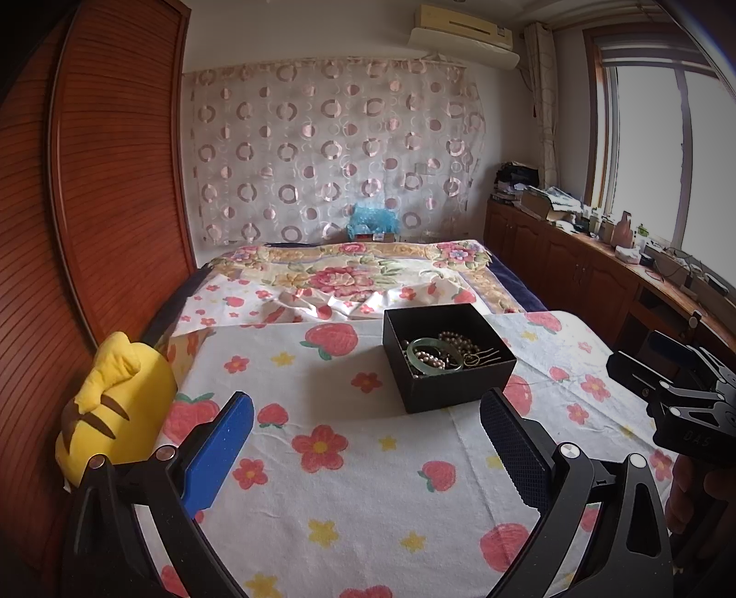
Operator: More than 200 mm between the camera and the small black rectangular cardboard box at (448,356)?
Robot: Yes.
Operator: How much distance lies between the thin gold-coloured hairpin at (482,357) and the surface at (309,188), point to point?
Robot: 1950 mm.
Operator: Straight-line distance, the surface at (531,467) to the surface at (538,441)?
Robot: 9 mm.
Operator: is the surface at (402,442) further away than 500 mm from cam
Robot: No.
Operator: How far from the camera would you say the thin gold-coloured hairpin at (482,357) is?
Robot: 327 mm.
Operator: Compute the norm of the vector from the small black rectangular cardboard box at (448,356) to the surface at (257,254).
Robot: 1250 mm.
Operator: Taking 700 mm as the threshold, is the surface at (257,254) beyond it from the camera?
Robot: Yes.
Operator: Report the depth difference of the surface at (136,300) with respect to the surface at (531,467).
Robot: 669 mm.
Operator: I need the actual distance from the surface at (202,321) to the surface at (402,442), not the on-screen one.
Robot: 748 mm.
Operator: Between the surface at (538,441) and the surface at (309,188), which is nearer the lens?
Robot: The surface at (538,441).
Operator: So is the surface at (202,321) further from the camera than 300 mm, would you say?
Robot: Yes.
